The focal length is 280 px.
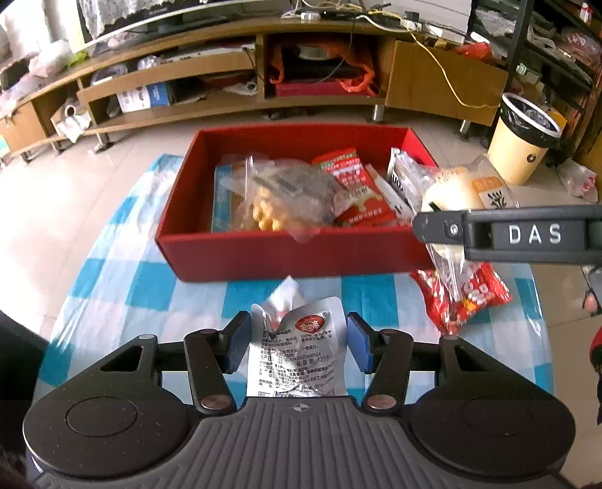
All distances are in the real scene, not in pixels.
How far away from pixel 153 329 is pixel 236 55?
0.761 meters

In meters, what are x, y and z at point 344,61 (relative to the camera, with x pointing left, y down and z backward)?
(-0.145, -0.633, -0.762)

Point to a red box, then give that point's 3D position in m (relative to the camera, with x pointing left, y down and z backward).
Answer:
(286,252), at (0.011, -0.001, -0.235)

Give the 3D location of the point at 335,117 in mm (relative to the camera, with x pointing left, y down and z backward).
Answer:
(-132, -516, -972)

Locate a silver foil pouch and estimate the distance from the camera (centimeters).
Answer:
(297,357), 13.4 centimeters

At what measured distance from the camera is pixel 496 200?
5.31 inches

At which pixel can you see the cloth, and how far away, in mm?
(124,271), 274 mm

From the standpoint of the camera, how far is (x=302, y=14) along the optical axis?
0.649 meters

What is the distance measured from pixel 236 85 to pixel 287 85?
0.238 meters

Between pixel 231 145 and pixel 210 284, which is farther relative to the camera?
pixel 231 145

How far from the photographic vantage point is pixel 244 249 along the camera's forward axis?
0.750ft

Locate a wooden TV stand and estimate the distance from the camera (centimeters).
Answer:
[263,64], 71.4 centimeters

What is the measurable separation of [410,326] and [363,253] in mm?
84

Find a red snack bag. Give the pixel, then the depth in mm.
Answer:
(467, 297), 246 mm

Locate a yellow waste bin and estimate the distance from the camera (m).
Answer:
[523, 139], 0.652 m

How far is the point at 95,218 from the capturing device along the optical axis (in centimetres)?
70.0

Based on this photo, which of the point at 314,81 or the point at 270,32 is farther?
the point at 314,81

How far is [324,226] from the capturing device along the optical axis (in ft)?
0.745

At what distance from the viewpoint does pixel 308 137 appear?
341 mm

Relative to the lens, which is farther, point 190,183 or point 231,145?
point 231,145

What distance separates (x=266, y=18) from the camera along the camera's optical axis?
70.3 centimetres

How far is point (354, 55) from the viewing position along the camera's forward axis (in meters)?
0.761

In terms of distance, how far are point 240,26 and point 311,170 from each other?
2.363 ft
